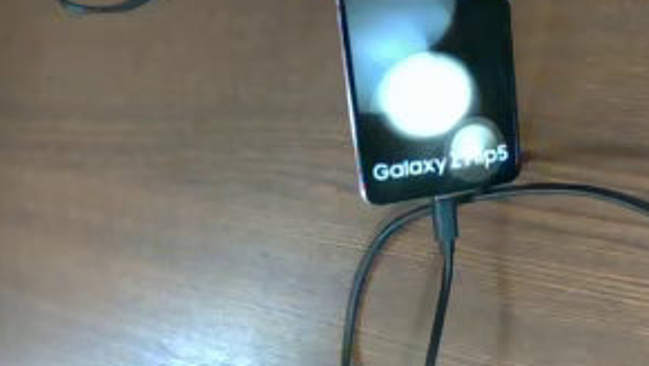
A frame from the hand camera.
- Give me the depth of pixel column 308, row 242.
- 39.1 centimeters
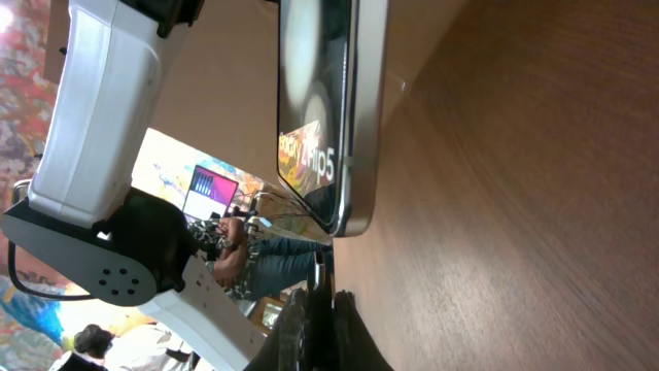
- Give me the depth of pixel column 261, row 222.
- 202.2 centimeters
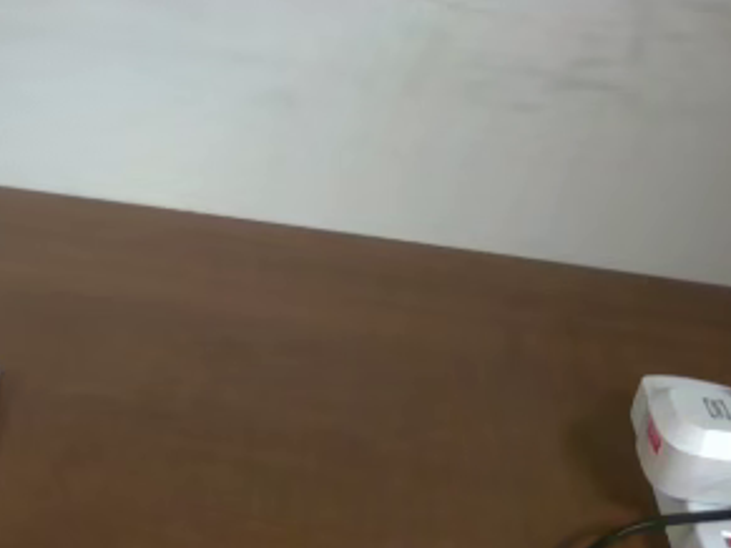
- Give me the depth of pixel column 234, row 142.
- 61.2 centimeters
